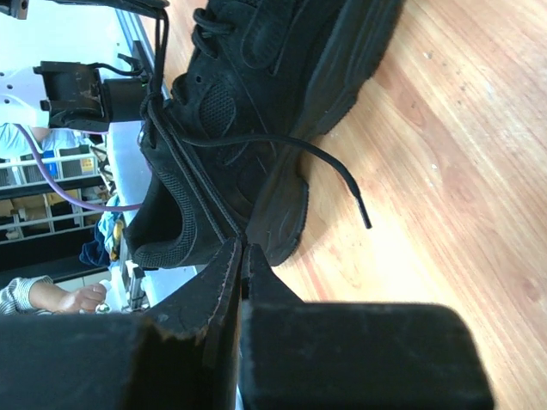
Under 300 millimetres from the camera, the spot at 446,67? True or false? Answer: true
I'm trying to tell which is farther from the camera, the spot at 51,209 or the spot at 523,325. Answer: the spot at 51,209
Let me know whether the spot at 0,21 is farther from the camera than 460 millimetres. True or false? Answer: true
Which sits closer to the camera, the spot at 276,130 or the spot at 430,37, in this frame? Answer: the spot at 430,37
Estimate the distance between the camera and the spot at 500,197. Spell it out. Answer: one hundred fifty-three millimetres
Q: distance between the spot at 0,21 and the spot at 500,197? Spell it out. Answer: eight hundred fifty-three millimetres
distance the spot at 276,130 and the spot at 523,325
Spell it out. Answer: one hundred forty-two millimetres
